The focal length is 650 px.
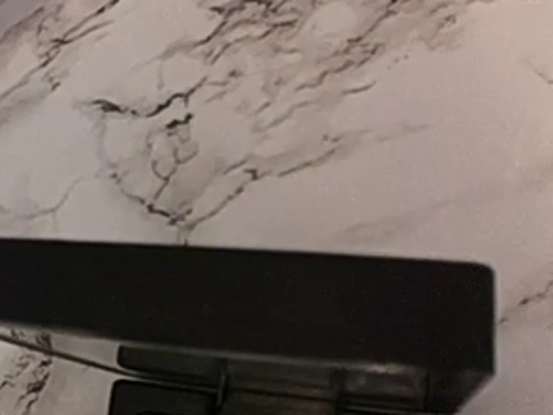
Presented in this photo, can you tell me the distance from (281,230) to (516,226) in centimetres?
5.0

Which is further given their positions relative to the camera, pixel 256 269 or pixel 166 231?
pixel 166 231

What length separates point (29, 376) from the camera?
0.472 feet

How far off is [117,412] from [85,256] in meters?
0.071

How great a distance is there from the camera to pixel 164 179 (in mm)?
152

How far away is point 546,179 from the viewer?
131 mm

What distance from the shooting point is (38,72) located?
17.4 centimetres

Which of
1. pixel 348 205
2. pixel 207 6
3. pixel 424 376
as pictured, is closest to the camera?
pixel 424 376

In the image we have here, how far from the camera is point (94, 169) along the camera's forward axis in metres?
0.158

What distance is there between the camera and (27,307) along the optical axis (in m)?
0.068

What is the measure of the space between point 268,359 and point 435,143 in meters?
0.089

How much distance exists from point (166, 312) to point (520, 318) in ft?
0.279

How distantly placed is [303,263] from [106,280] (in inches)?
0.83

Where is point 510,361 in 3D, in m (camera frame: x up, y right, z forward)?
(-0.029, 0.047, 0.121)

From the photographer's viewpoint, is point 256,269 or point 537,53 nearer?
point 256,269

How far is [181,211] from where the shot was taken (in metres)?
0.148

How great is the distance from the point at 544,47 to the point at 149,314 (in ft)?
0.385

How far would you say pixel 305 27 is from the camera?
15.6 centimetres

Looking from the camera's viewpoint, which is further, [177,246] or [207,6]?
[207,6]

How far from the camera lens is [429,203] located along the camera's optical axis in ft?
0.443

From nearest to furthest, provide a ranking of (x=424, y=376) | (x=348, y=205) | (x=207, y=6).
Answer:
(x=424, y=376) < (x=348, y=205) < (x=207, y=6)

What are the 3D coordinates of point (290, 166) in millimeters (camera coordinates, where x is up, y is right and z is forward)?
(9, 3, 146)

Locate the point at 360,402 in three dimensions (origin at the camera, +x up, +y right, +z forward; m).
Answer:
(-0.035, 0.016, 0.115)
